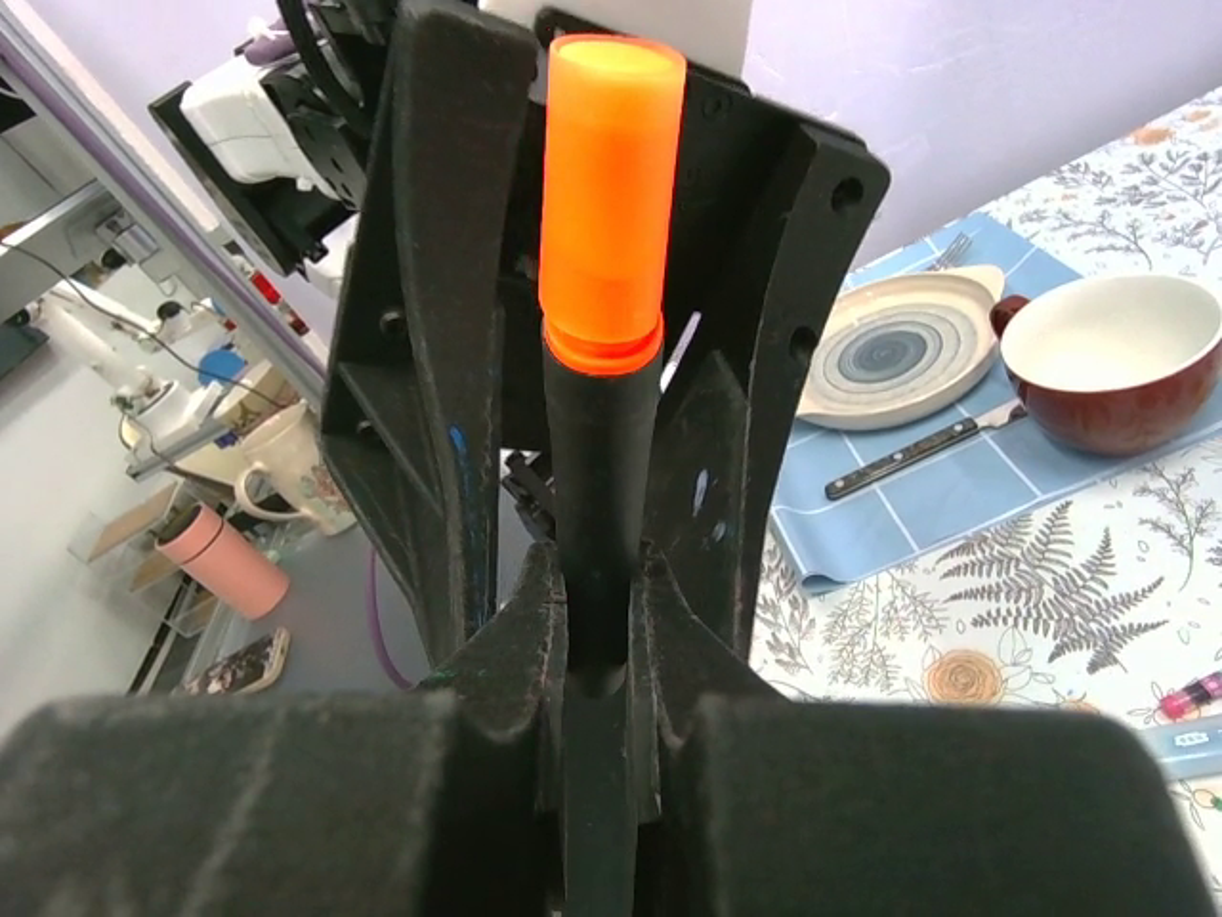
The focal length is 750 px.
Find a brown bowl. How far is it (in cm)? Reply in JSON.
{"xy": [1114, 358], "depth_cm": 46.9}
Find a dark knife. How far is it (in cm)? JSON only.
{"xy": [1003, 415], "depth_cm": 53.0}
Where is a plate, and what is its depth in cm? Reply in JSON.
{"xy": [905, 348], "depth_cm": 62.0}
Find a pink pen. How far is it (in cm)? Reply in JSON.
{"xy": [1180, 705], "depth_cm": 35.1}
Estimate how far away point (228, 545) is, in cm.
79.8
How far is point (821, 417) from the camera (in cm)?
59.2
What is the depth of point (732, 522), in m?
0.159
